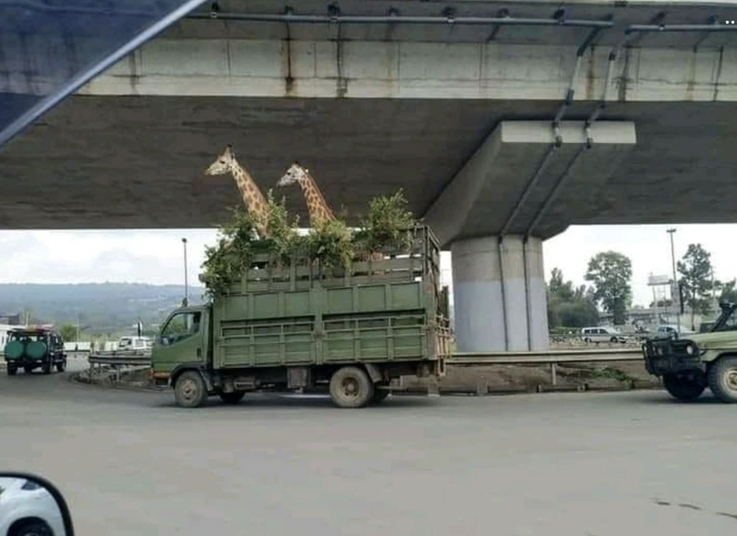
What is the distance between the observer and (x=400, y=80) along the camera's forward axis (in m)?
17.2

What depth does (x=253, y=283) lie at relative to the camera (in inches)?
677

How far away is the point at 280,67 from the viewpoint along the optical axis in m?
16.9

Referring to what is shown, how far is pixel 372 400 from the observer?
17062 mm

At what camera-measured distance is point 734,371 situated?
15.3 m

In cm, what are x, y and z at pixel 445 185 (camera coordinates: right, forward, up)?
(247, 2475, 265)

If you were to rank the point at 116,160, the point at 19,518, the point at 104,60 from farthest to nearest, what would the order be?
1. the point at 116,160
2. the point at 19,518
3. the point at 104,60

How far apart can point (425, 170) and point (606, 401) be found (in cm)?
934

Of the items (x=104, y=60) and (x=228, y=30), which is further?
(x=228, y=30)

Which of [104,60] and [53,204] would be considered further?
[53,204]

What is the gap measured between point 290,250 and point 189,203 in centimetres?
1137

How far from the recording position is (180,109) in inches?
685

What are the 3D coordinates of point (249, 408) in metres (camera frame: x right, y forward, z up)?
(-2.58, 16.80, -3.05)

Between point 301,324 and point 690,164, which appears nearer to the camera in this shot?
point 301,324

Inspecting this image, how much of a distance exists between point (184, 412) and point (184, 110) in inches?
264

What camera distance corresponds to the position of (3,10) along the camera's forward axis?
5.40ft

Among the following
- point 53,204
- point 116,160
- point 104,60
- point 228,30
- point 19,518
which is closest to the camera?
point 104,60

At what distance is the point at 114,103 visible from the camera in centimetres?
1673

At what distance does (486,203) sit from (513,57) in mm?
5526

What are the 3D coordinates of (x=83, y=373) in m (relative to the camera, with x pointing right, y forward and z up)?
(-11.85, 32.25, -4.37)

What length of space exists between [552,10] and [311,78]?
5.32 meters

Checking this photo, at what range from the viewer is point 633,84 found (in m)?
18.0

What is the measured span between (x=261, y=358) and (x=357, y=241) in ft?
10.8
